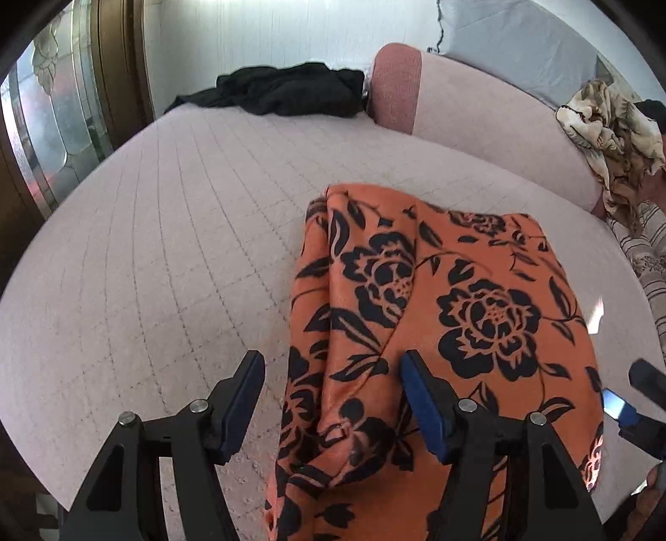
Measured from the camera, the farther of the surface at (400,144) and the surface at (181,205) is the surface at (400,144).
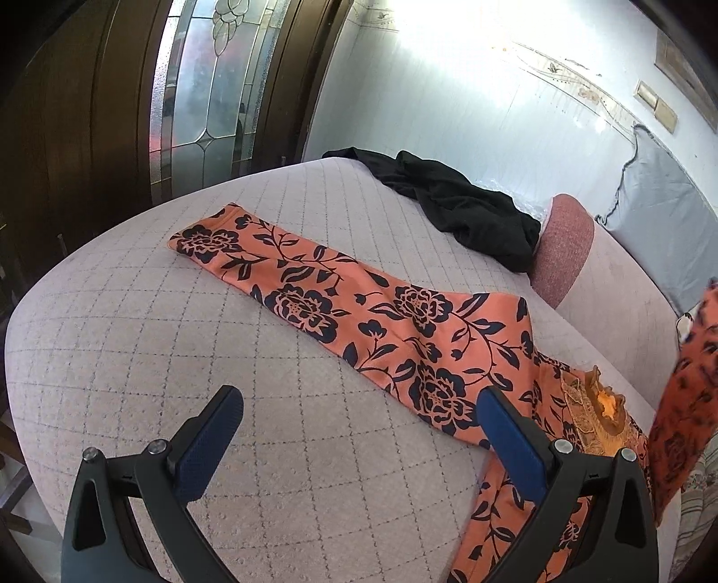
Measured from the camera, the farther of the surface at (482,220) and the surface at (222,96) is the surface at (222,96).
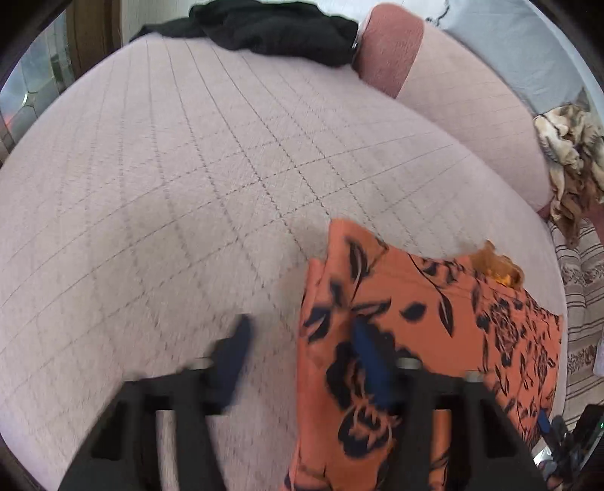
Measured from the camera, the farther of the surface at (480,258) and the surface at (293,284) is the surface at (480,258).
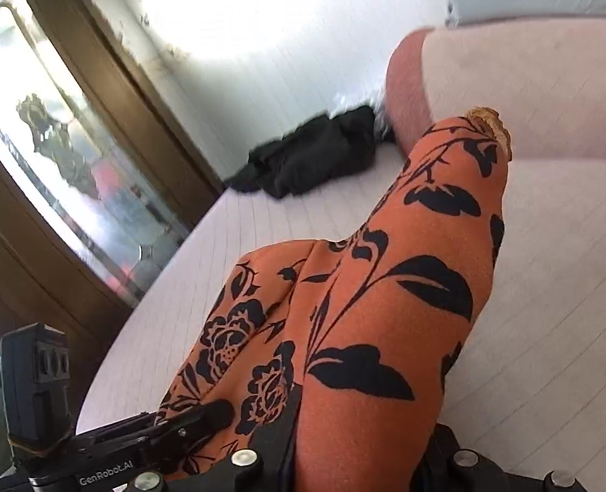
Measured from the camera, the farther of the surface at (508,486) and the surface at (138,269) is the surface at (138,269).
